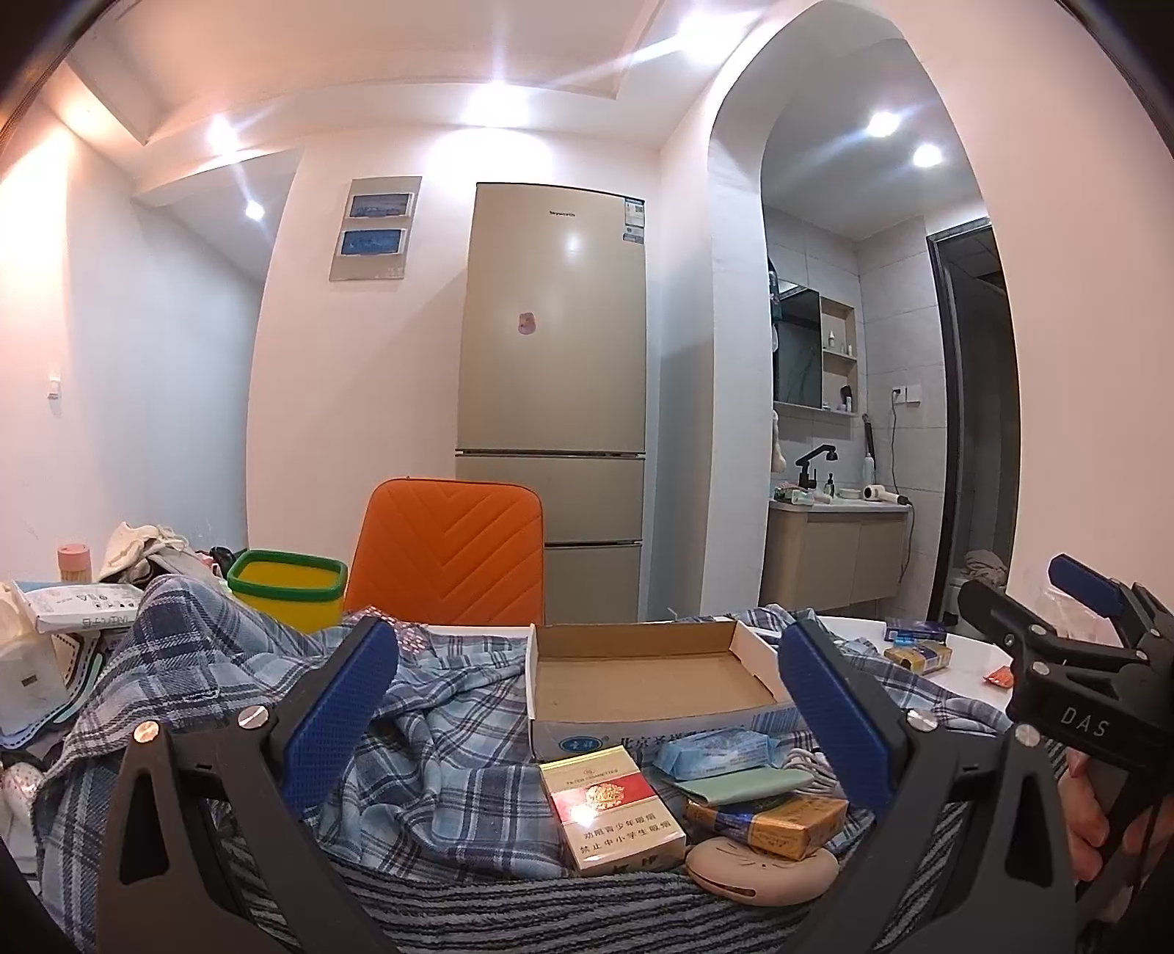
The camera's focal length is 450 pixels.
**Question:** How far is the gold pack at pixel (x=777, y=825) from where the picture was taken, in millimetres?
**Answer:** It's 169 mm away.

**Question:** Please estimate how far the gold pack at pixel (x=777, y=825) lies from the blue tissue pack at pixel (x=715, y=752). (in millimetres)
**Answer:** Looks like 98 mm.

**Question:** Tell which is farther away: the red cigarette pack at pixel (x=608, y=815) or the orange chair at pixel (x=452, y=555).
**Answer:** It would be the orange chair.

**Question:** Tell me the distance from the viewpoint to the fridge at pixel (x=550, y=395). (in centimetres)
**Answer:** 119.5 cm.

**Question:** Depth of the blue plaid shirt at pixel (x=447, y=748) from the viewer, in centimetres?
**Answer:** It's 28.7 cm away.

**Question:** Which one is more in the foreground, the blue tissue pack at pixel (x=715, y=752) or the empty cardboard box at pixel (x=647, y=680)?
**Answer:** the blue tissue pack

